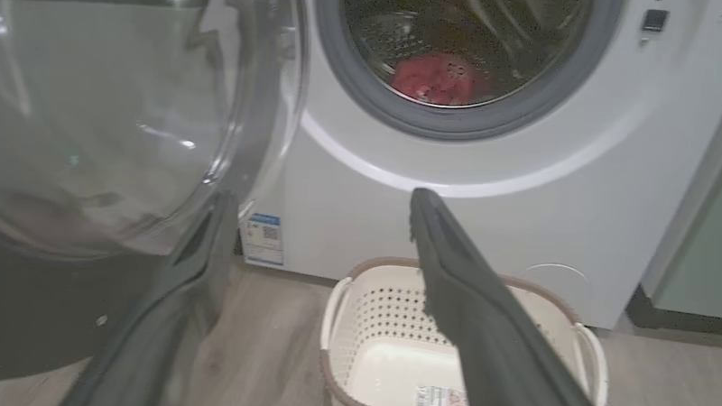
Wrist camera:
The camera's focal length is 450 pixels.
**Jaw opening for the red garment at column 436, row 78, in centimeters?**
About 6.5 cm across.

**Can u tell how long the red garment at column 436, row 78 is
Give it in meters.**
I make the red garment at column 436, row 78 about 0.102 m.

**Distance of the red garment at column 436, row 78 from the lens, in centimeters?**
It's 55.2 cm away.

